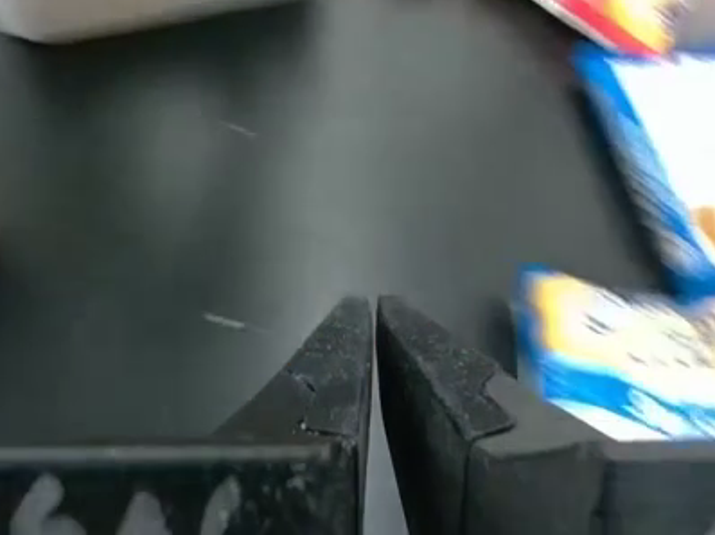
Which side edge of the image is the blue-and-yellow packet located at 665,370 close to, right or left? right
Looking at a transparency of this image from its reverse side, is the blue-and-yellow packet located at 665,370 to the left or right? left
